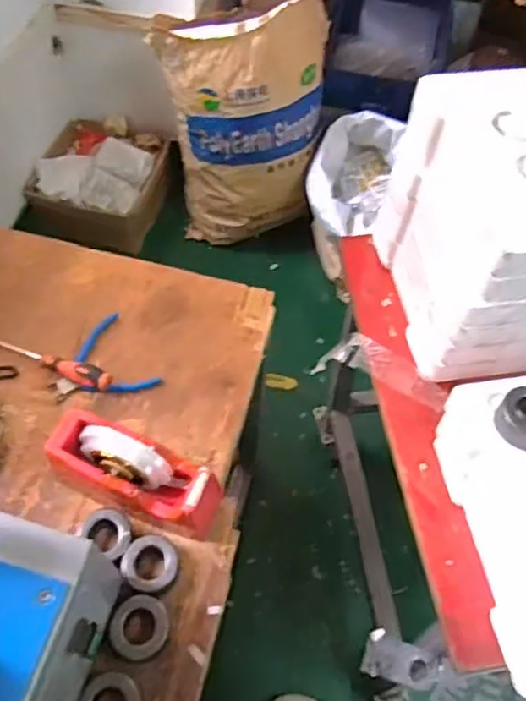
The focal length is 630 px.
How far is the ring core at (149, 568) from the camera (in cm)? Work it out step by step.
Endpoints: (149, 534), (150, 595)
Physical span ≈ 7.0 cm
Span in pixels = √((150 − 149)² + (595 − 534)²) = 61 px
Distance from the camera = focal length × physical span / span in pixels = 630 × 7.0 / 61 = 72.3 cm
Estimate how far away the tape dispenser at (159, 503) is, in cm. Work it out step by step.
Endpoints: (49, 436), (216, 512)
Physical span ≈ 21.7 cm
Span in pixels = √((216 − 49)² + (512 − 436)²) = 183 px
Distance from the camera = focal length × physical span / span in pixels = 630 × 21.7 / 183 = 74.7 cm
